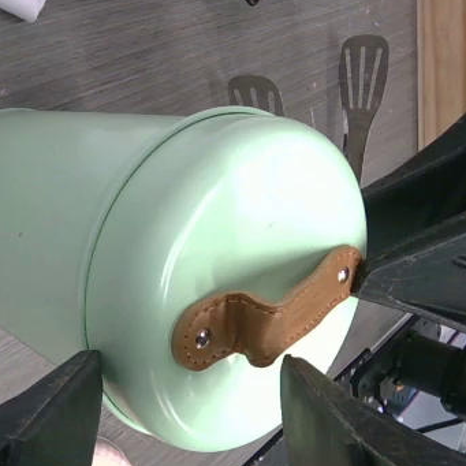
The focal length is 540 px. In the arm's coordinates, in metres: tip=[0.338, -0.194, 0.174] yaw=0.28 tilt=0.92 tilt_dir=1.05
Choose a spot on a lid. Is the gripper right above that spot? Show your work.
Lid: pixel (242, 201)
Going straight down, the gripper lands at: (188, 361)
Gap right in the image ≈ 0.014 m
Gap up in the image ≈ 0.044 m
Image right, in the arm's axes = (cos(yaw), sin(yaw)) = (cos(0.28), sin(0.28)) = (0.961, 0.276)
Image up, in the arm's axes = (-sin(yaw), cos(yaw)) = (-0.276, 0.961)
Move = gap right · image right + gap up · image up = 0.014 · (0.961, 0.276) + 0.044 · (-0.276, 0.961) = (0.001, 0.046) m
Target = tip + move = (0.338, -0.194) + (0.001, 0.046) = (0.339, -0.148) m
Distance to move = √(0.001² + 0.046²) = 0.046 m
Lined up (within 0.02 m)? 0.046 ≥ 0.02, so no
